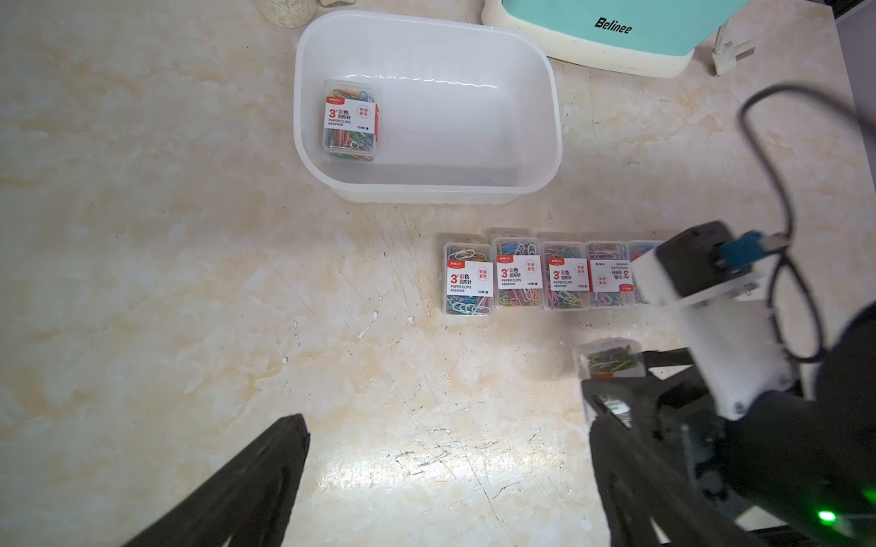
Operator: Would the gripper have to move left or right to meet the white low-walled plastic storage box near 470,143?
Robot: right
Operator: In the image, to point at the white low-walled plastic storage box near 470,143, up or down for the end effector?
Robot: up
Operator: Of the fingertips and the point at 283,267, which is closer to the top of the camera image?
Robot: the point at 283,267
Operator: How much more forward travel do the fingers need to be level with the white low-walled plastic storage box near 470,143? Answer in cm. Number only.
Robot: 30.4
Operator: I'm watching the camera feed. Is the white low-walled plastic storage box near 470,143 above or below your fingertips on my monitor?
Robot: above
